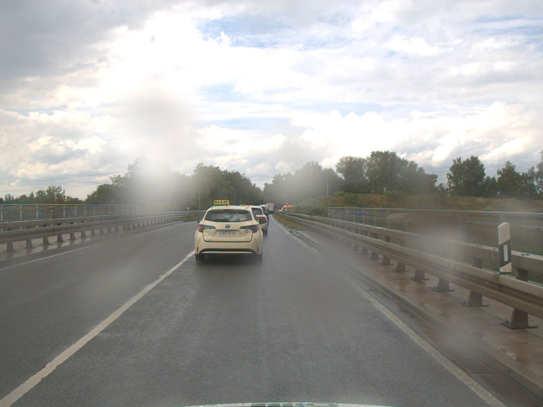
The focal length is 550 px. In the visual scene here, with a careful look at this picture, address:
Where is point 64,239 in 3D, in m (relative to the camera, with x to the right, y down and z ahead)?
(-7.52, 1.27, 19.82)

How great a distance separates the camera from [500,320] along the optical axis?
6.79 m

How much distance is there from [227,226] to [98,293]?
467 cm

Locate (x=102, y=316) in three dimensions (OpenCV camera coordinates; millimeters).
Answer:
(-2242, 1434, 7237)

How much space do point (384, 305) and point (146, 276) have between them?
530cm

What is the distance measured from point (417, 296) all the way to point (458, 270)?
917mm

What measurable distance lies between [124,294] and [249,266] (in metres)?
4.67

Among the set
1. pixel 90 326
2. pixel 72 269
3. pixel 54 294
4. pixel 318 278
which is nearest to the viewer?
pixel 90 326

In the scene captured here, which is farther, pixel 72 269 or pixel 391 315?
pixel 72 269

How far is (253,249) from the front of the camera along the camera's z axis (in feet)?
44.3

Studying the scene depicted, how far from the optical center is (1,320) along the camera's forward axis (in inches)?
269

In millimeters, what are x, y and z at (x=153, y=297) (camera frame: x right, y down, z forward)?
(-1879, 1433, 8754)

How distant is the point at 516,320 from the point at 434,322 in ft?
3.43

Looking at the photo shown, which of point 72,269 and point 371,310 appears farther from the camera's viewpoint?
point 72,269

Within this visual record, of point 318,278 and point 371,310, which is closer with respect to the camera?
point 371,310

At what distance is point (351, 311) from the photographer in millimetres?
7811

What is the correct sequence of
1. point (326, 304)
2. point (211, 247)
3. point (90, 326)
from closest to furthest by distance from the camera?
point (90, 326) → point (326, 304) → point (211, 247)

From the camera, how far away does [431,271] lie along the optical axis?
8.90m

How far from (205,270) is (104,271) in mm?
2247

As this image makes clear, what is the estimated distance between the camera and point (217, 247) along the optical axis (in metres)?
13.4

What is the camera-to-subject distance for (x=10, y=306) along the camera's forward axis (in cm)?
800

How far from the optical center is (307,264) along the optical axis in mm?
14009

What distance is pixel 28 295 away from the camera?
902 cm
